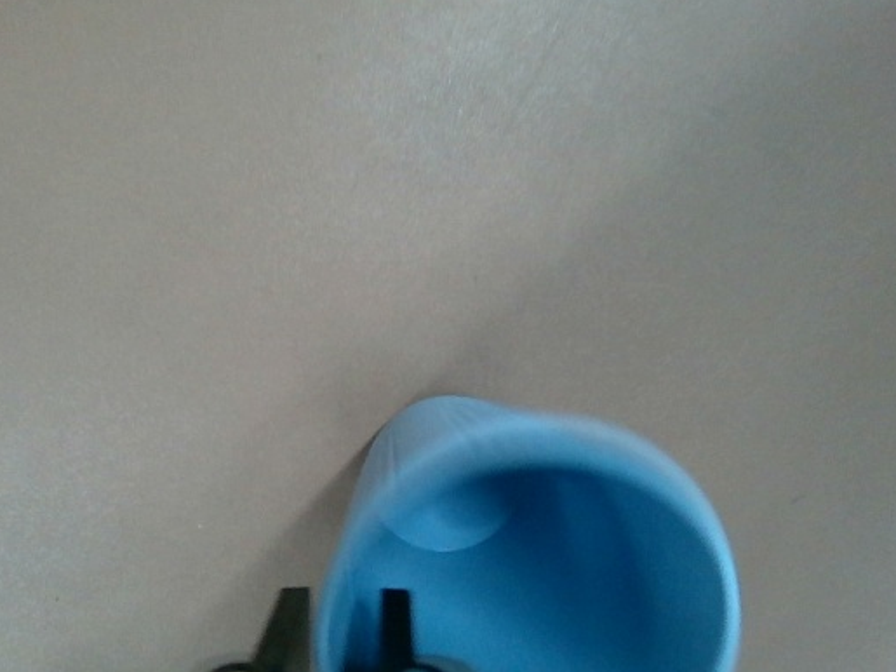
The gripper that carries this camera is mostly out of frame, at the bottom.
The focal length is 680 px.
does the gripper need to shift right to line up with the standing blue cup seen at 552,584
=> yep
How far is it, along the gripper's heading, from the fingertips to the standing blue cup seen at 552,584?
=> 1.3in
